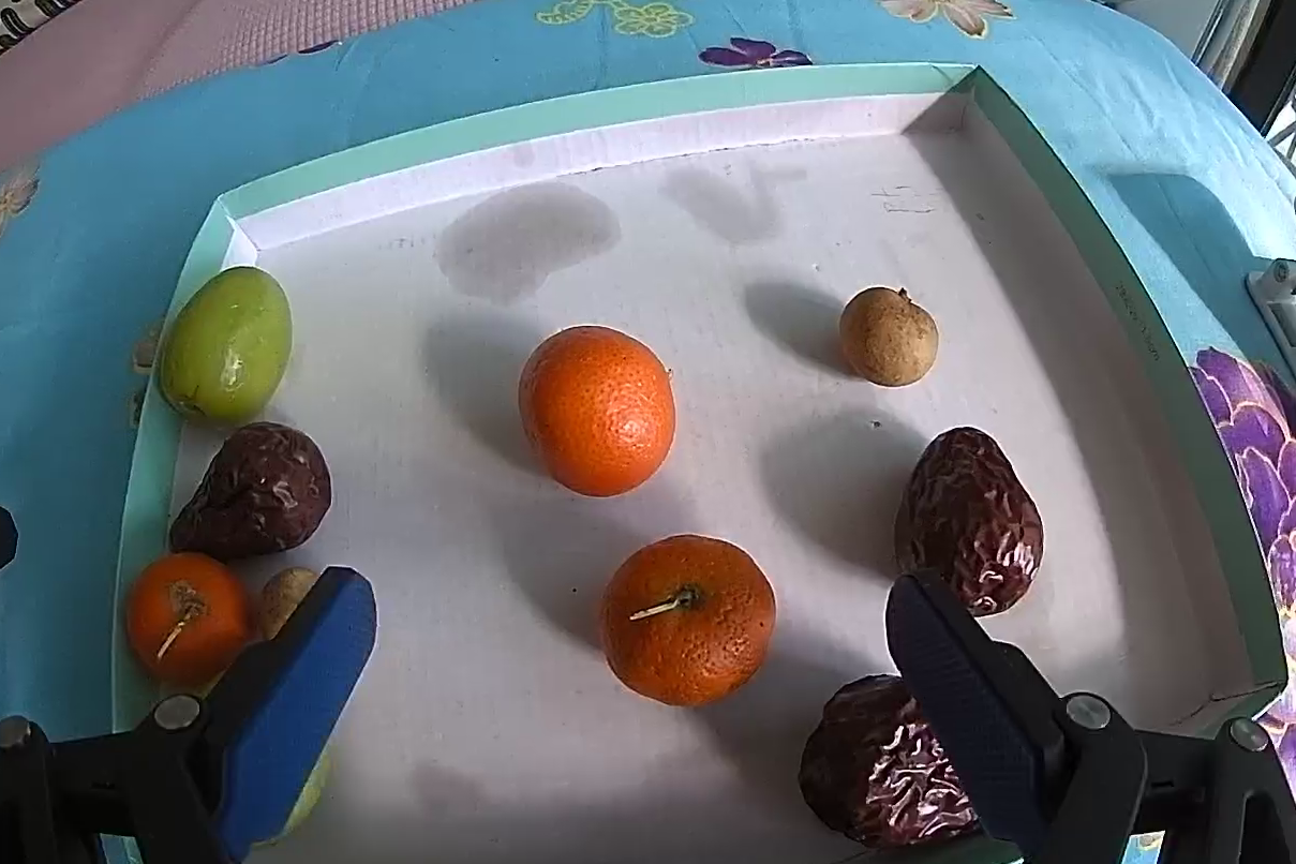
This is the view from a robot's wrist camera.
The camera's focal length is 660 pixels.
Input: If x-coordinates increased from the right edge toward the left edge, would the orange at (596, 397) have a higher x-coordinate than the green fruit at (227, 344)?
1) yes 2) no
Output: 2
Input: Which way would a fan aimed from the orange at (596, 397) at the green fruit at (227, 344) push the air, left or right as seen by the camera?
1) right 2) left
Output: 2
